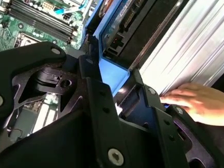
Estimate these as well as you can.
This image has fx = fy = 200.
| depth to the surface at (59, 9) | 34.2 cm |
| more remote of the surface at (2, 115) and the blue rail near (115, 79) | The blue rail near (115, 79) |
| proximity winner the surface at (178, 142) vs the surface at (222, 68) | The surface at (178, 142) |
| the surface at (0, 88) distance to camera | 6.9 cm |
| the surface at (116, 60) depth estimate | 14.0 cm |
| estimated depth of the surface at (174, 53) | 47.1 cm |
